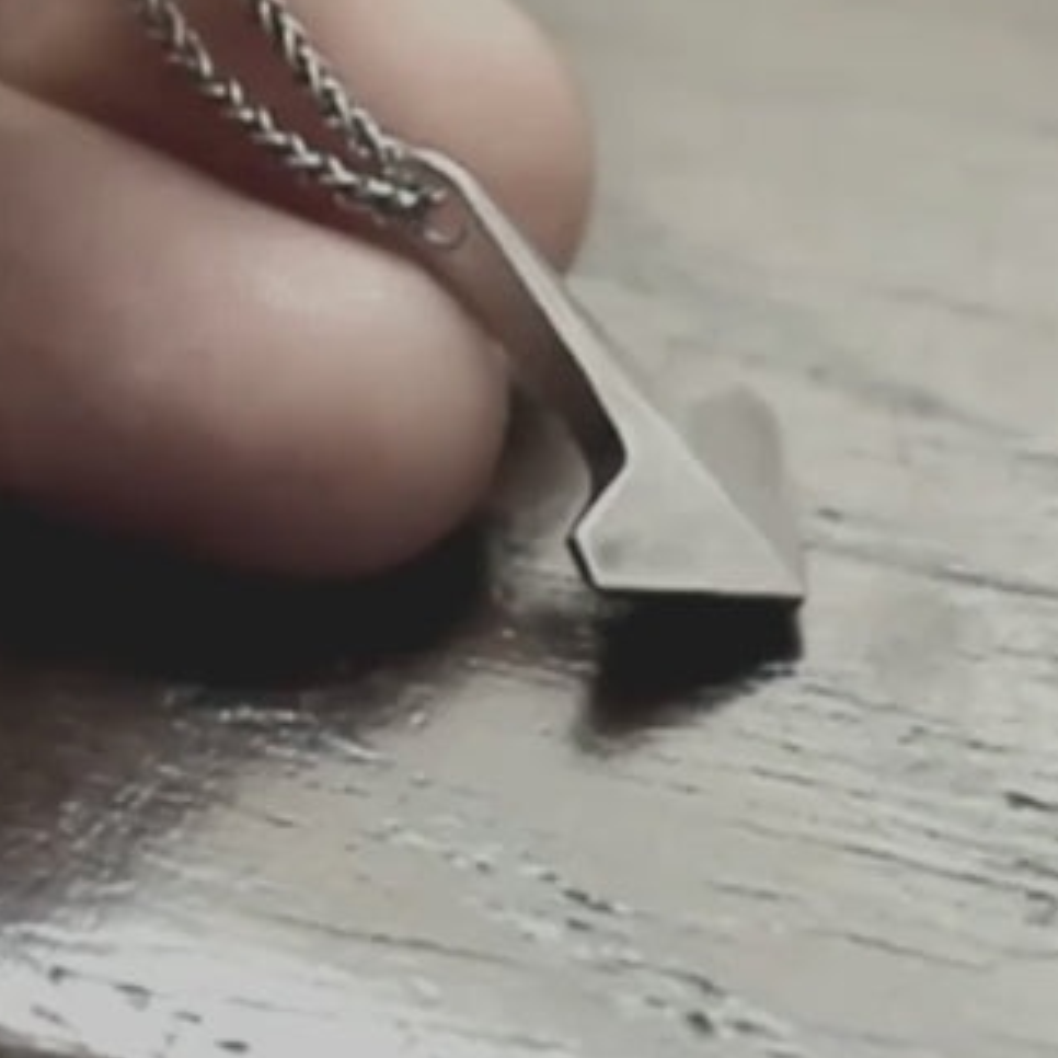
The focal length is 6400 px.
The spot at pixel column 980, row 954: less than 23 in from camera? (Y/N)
Y
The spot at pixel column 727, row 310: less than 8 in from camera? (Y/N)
N
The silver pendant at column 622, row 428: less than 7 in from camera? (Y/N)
N
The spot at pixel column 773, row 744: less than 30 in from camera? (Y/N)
Y
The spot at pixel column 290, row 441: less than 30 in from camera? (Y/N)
Y
